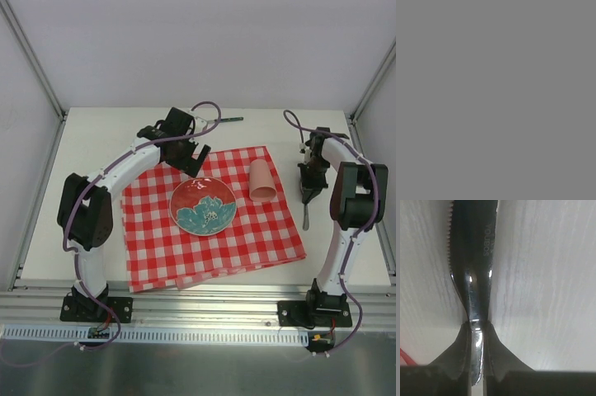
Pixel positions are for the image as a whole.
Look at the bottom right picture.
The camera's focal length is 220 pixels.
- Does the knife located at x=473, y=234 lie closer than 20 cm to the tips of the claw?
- Yep
